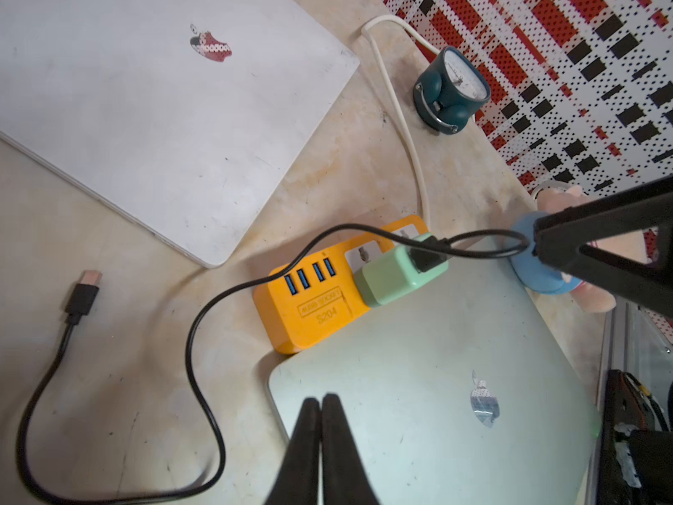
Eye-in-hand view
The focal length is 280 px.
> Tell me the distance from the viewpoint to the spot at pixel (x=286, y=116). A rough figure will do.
244 mm
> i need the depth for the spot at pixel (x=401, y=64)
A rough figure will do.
423 mm
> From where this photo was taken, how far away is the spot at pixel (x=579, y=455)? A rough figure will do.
274 mm
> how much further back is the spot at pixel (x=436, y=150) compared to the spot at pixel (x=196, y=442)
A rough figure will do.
236 mm
